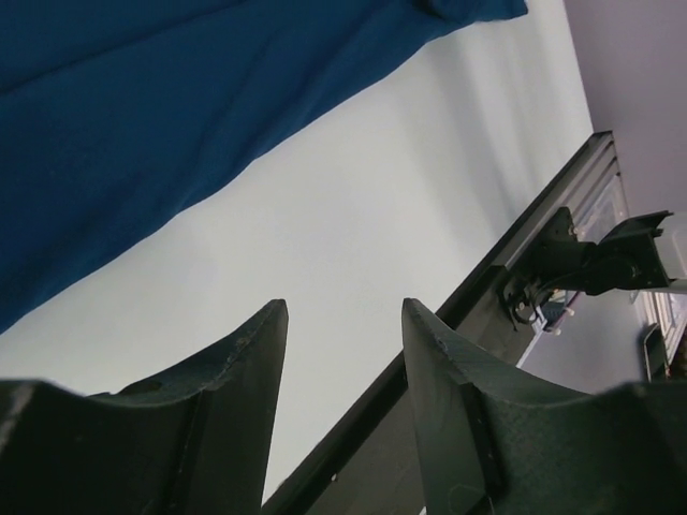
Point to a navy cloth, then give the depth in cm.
(140, 118), 25 centimetres
